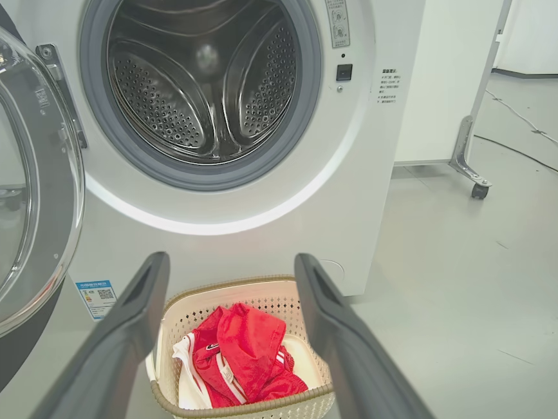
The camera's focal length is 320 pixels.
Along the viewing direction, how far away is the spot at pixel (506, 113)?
It's about 203.4 centimetres away.
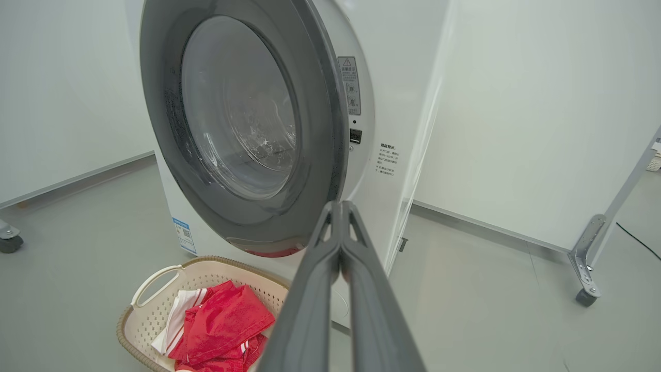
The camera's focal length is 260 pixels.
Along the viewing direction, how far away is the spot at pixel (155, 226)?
It's about 85.9 centimetres away.
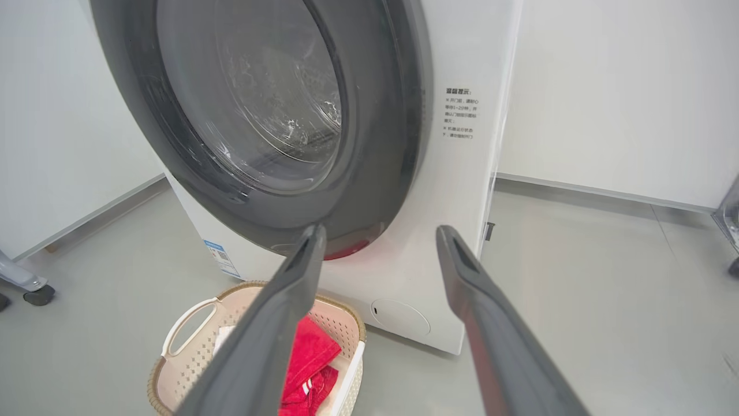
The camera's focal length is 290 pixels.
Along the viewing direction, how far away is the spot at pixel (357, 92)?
It's about 25.1 centimetres away.
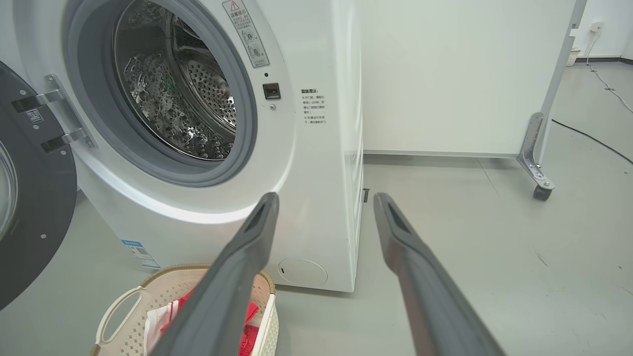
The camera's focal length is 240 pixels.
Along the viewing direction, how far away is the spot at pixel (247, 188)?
It's about 43.4 centimetres away.
